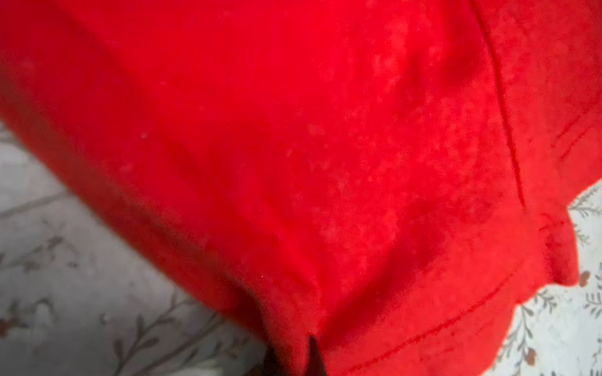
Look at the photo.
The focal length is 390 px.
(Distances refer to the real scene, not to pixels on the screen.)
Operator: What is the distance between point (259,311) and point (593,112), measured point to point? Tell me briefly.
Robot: About 142 millimeters apart.
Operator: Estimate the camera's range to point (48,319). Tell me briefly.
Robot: The camera is 76 millimeters from point (48,319).
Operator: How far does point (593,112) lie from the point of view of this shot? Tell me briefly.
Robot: About 148 millimeters from the camera.
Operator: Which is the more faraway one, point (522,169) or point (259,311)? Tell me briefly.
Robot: Point (522,169) is farther.
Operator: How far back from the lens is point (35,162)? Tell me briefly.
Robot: It's roughly 70 millimeters from the lens.
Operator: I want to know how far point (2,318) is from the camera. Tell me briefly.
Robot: I'd say 72 millimeters.
